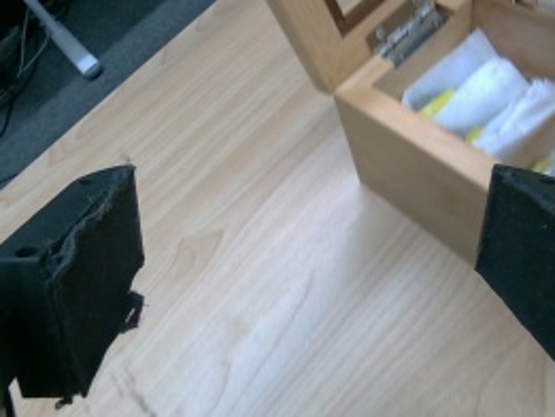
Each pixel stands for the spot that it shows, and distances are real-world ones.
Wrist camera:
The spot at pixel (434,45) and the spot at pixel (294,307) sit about 0.145 metres from each other.
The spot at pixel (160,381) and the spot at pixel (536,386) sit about 0.178 metres from each other.
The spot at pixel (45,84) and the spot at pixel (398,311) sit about 1.743 metres from each other.
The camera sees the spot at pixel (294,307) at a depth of 0.241 metres.
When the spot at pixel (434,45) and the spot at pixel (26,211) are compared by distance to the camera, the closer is the spot at pixel (434,45).
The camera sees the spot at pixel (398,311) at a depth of 0.223 metres.
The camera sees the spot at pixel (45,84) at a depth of 1.639 metres.
